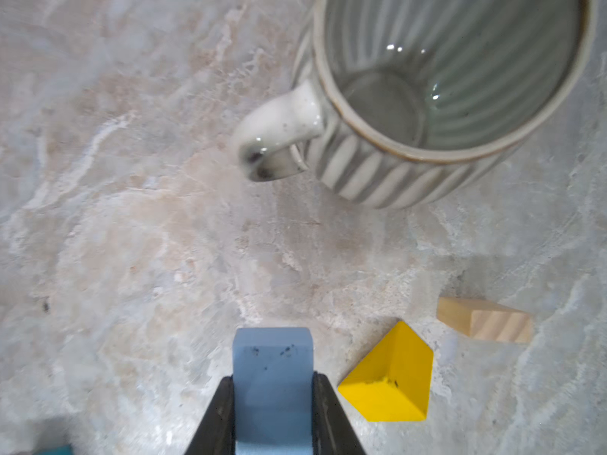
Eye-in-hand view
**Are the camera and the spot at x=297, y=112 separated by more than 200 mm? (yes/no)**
No

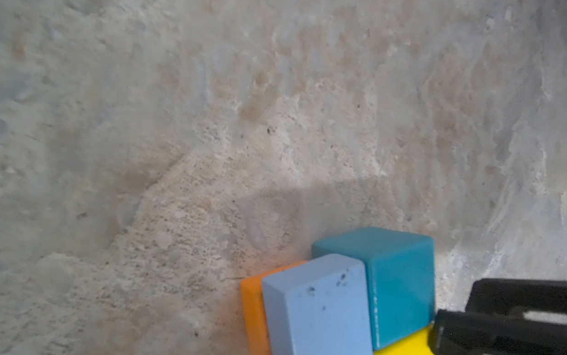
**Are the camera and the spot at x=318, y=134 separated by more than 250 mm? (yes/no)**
No

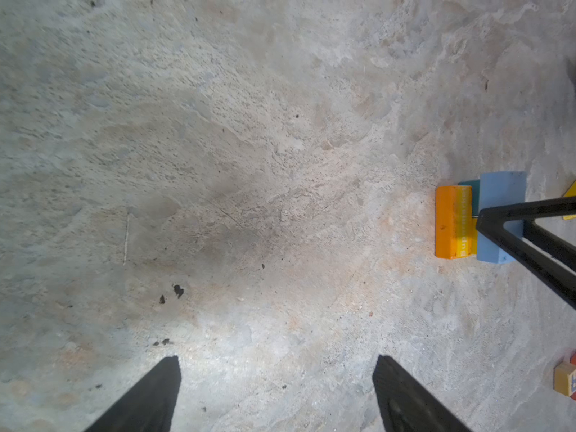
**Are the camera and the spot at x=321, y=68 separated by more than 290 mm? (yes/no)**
No

